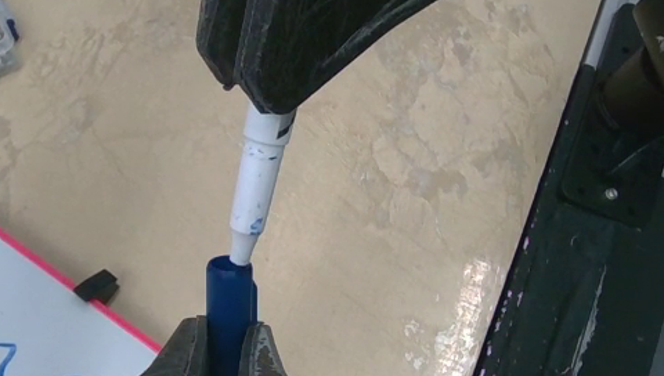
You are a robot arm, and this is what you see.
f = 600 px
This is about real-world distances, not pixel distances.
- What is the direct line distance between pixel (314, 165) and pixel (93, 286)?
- Around 193 mm.
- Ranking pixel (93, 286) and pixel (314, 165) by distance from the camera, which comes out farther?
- That would be pixel (314, 165).
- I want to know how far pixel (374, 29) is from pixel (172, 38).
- Somewhere around 424 mm.
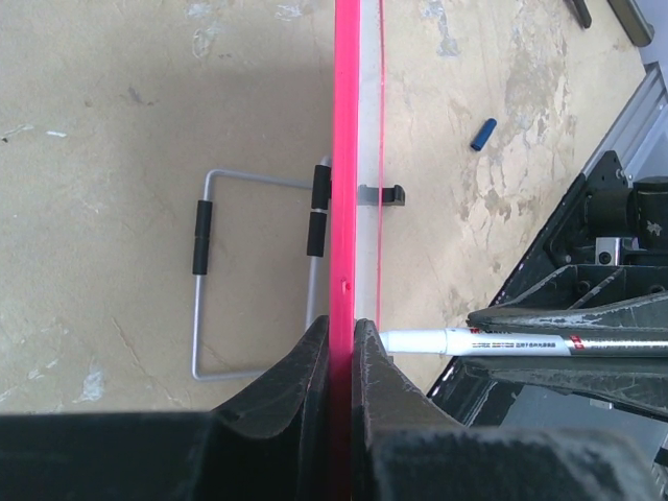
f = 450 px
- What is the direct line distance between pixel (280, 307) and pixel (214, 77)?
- Around 178 mm.
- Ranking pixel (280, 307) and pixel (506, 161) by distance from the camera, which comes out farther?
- That would be pixel (506, 161).
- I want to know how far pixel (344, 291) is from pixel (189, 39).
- Somewhere around 281 mm.
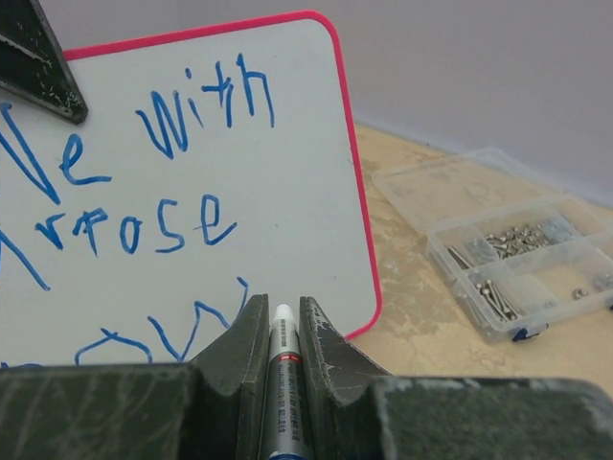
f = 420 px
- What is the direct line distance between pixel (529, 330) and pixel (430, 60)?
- Around 386 mm.
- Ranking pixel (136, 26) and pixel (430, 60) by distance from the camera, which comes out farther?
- That would be pixel (136, 26).
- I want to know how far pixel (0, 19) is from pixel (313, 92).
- Somewhere around 197 mm.
